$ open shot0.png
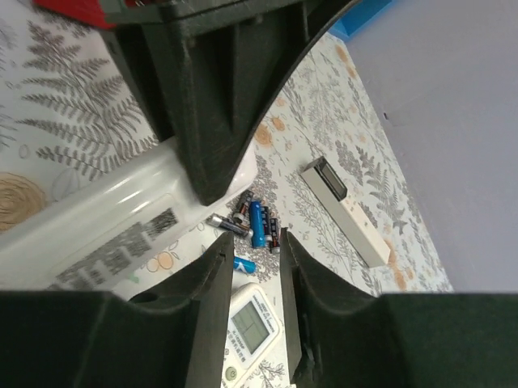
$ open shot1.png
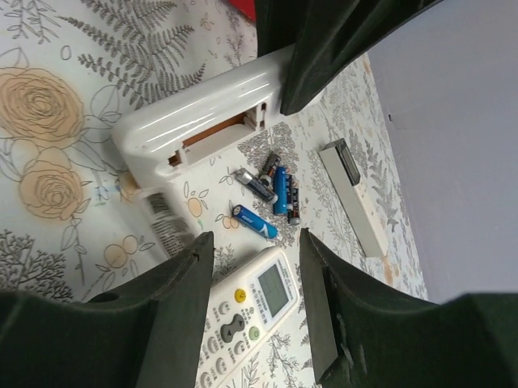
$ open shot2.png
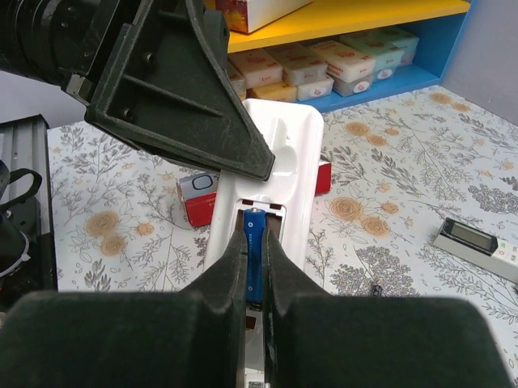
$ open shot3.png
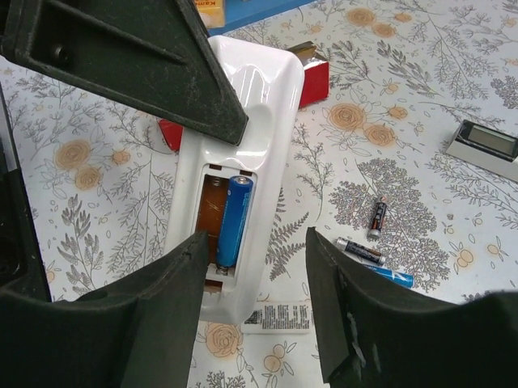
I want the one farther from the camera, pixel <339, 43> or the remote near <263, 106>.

Pixel <339, 43>.

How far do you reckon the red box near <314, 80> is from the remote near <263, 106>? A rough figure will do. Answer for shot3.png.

23 centimeters.

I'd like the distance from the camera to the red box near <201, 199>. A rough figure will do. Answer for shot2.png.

36 centimeters.

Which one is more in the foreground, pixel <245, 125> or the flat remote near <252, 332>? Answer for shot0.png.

Pixel <245, 125>.

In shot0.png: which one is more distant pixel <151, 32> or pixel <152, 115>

Pixel <152, 115>.

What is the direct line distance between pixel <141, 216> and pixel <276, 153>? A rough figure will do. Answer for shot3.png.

21 centimeters.

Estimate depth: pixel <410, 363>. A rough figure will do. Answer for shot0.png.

3 centimeters.

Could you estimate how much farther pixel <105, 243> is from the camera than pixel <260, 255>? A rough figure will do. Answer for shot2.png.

23 centimeters.

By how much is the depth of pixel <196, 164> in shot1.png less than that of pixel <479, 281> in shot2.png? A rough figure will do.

16 centimeters.

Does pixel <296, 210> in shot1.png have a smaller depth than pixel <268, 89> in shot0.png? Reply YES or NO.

NO.

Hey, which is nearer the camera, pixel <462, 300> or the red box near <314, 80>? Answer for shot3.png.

Pixel <462, 300>.

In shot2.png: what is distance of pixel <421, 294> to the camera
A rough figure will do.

32 centimeters.

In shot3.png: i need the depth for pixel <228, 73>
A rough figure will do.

13 centimeters.

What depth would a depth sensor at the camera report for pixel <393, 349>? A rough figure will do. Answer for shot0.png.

3 centimeters.

